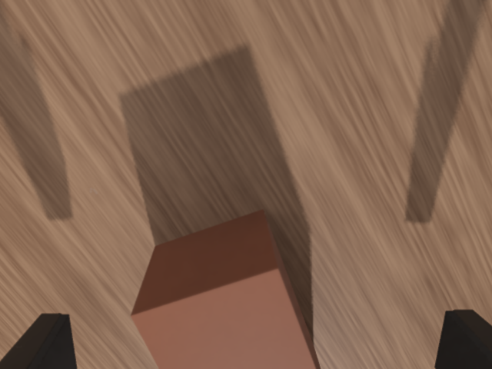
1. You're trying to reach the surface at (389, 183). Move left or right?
right
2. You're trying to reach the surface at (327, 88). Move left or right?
right
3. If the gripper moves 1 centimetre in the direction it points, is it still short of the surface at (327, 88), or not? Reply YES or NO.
YES
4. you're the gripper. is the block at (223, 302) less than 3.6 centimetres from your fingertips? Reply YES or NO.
YES
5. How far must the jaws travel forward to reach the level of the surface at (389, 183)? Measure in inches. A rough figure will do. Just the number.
1
